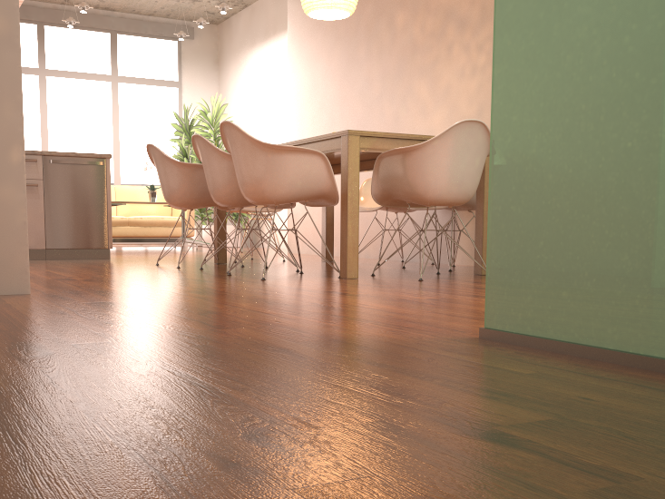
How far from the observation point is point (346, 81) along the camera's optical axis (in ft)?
25.9

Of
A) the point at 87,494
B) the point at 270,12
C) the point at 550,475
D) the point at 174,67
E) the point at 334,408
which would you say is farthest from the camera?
the point at 174,67

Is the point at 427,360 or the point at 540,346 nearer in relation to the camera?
the point at 427,360

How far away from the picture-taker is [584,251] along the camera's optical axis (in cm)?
178

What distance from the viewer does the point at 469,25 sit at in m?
6.26

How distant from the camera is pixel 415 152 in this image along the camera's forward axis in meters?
4.40

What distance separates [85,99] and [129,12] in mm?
1440

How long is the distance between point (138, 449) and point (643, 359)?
108 centimetres

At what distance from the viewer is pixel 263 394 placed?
1343 mm

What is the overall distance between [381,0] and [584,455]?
268 inches

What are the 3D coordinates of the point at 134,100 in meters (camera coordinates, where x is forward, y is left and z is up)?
(12.17, 2.95, 2.21)

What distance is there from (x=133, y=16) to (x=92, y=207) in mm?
6173

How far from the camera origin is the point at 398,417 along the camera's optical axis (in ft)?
3.88

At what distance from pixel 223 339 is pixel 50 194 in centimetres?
518

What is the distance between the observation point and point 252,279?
433 cm

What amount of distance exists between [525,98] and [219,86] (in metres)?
11.3

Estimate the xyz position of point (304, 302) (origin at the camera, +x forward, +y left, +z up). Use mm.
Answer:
(3030, 107, -202)

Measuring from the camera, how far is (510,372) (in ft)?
5.16

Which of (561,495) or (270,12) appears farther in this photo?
(270,12)

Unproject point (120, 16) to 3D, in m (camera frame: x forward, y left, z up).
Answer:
(12.05, 3.11, 3.38)

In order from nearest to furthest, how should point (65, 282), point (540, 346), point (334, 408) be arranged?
point (334, 408)
point (540, 346)
point (65, 282)

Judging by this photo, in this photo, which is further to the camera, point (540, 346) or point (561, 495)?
point (540, 346)

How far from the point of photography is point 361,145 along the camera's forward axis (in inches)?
177
